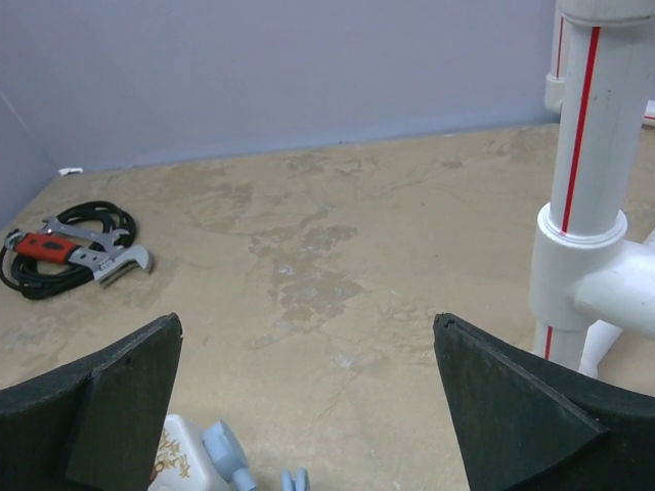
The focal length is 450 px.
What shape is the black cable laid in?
A round coil

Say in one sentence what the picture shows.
Two dark gripper fingers reach over a worn tan surface with tools and a coiled black cable on the left and white pipes with red stripes on the right.

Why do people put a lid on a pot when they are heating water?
A lid keeps the heat in, so the water boils sooner.

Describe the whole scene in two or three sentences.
A worn, tan surface with patchy marks stretches back to a plain bluish-grey wall. An adjustable wrench with a red and black handle lies with another metal tool on a coiled black cable at the left, and white pipes with a red line stand at the right. Two dark gripper fingers come in from the bottom, with a white item and some light blue pieces partly visible near the left one.

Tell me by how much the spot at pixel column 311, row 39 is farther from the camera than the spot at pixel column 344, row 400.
231 mm.

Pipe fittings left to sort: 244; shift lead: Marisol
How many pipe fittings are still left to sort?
There are 244 pipe fittings left to sort.

